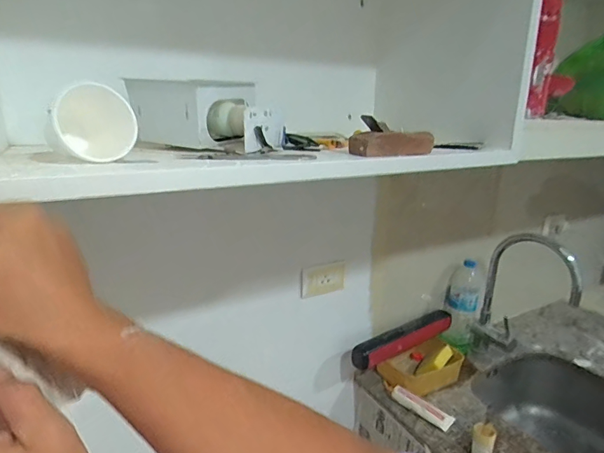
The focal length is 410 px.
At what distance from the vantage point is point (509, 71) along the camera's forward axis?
2.028ft

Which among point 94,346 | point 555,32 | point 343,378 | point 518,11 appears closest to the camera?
point 94,346

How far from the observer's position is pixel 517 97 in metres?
0.610

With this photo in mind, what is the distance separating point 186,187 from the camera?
38.7cm

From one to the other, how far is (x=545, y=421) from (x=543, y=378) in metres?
0.139

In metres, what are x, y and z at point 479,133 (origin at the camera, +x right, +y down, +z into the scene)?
(0.326, -0.171, 0.745)

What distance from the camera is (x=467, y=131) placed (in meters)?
0.792

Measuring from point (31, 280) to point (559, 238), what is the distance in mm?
1763

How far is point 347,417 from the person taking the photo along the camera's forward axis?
1.099 meters

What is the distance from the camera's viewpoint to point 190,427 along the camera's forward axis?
27.3 cm

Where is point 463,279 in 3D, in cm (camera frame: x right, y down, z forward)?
(47.3, 15.6, 119.2)

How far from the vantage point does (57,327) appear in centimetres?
25.8

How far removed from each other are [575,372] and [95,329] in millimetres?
1377

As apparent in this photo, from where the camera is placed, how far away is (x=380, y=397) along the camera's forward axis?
103.1cm

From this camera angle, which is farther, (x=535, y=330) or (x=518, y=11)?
(x=535, y=330)

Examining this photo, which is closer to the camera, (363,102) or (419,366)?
(363,102)

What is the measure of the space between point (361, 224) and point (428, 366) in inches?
17.38

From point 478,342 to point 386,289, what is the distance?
31.1 cm

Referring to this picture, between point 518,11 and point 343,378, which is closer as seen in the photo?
point 518,11

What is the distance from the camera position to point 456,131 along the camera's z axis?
838 mm

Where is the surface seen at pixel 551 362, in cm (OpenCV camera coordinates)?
(76.1, 41.6, 123.8)

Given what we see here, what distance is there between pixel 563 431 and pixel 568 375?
0.599 ft

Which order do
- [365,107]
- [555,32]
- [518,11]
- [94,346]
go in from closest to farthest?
[94,346], [518,11], [555,32], [365,107]
